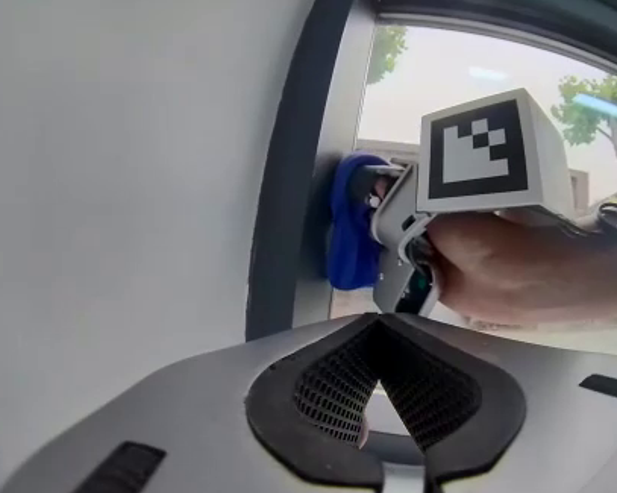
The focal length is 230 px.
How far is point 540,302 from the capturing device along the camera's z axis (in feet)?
0.278

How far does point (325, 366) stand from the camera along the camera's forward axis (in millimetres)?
79

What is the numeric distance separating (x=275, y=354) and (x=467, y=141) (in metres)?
0.124

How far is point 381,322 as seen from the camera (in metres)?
0.101

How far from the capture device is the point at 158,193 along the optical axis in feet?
0.433

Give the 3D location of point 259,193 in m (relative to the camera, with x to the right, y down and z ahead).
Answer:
(-0.044, -0.045, 0.202)

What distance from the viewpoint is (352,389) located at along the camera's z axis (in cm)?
9.5

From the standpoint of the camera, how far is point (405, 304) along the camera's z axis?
0.486 feet

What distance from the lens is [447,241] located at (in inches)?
4.43

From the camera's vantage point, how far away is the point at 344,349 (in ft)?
0.291

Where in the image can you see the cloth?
(353,243)

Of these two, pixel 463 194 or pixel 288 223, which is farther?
pixel 288 223

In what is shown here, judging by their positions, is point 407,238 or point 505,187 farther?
point 407,238

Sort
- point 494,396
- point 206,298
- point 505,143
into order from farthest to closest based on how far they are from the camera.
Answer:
point 206,298 > point 505,143 > point 494,396

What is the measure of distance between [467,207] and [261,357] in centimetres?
10.2

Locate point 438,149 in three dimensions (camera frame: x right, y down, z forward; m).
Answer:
(0.066, -0.049, 0.097)

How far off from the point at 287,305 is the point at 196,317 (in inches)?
2.90
